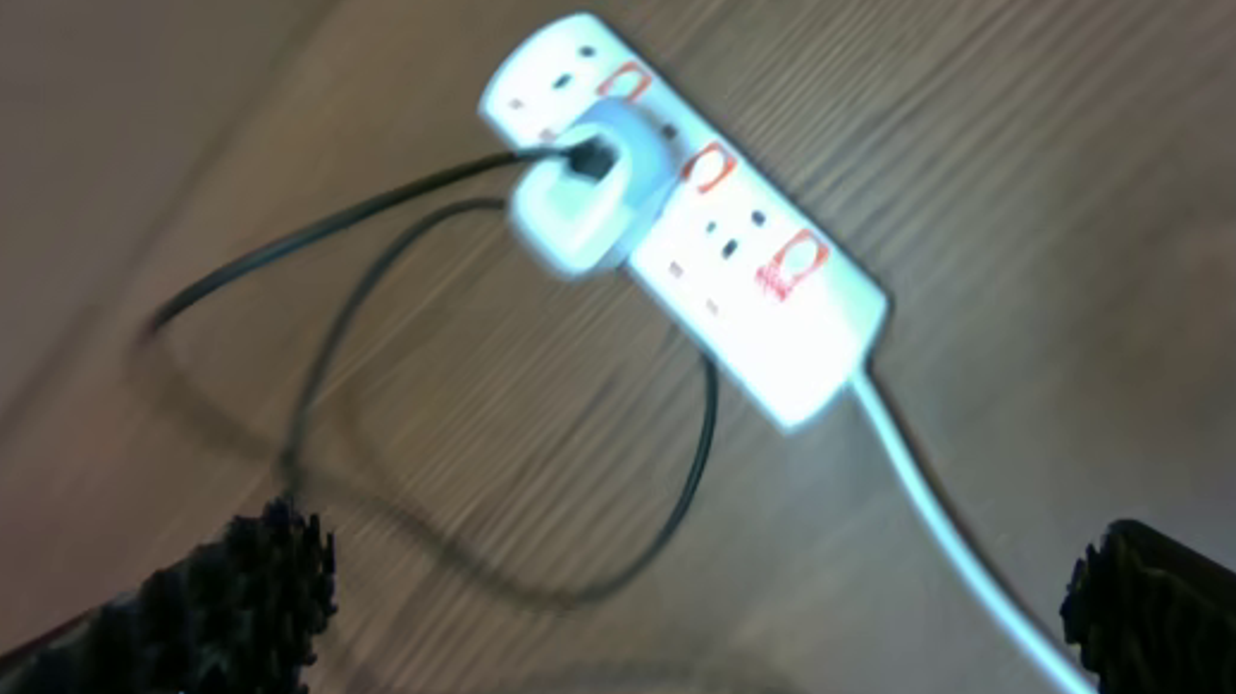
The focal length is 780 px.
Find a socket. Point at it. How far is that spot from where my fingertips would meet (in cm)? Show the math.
Where the fingertips would meet: at (719, 558), depth: about 9.5 cm
Socket: at (740, 265), depth: about 31.6 cm
Ahead = object depth - fingertip depth = 31.6 - 9.5 = 22.1 cm
Right of the fingertips: about 0.8 cm
Down from the fingertips: about -3.8 cm
Total distance = sqrt(ahead^2 + right^2 + down^2) = sqrt(22.1^2 + 0.8^2 + (-3.8)^2) = 22.4 cm
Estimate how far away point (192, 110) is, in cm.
40.9
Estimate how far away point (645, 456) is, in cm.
35.6
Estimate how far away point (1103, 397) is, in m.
0.300
